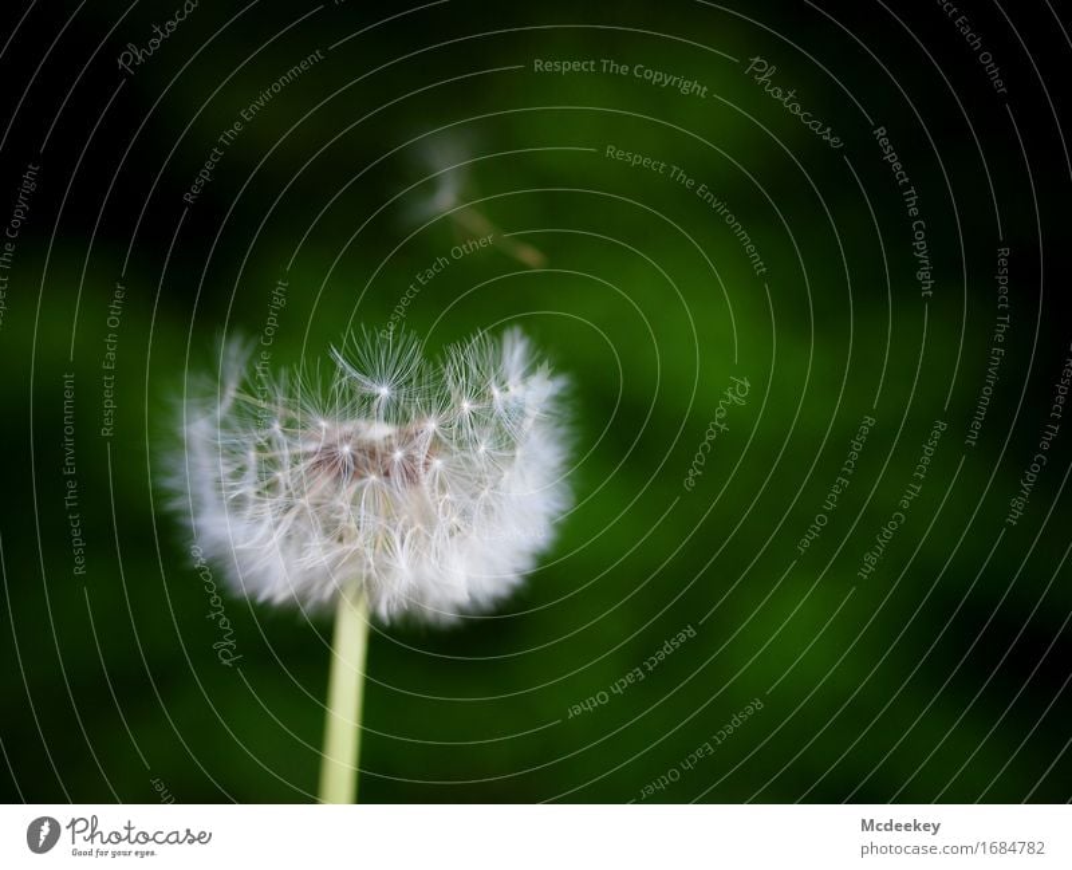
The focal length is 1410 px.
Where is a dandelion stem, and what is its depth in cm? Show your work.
Pixel: (345, 703)
Opposite edges: (337, 802), (353, 593)
Span in pixels = √((353 − 337)² + (802 − 593)²) = 210 px
Physical span ≈ 2.3 cm
Depth = focal length × physical span / span in pixels = 1410 × 2.3 / 210 = 15.4 cm
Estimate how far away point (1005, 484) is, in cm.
16.4
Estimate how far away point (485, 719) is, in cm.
16.0
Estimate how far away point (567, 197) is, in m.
0.163
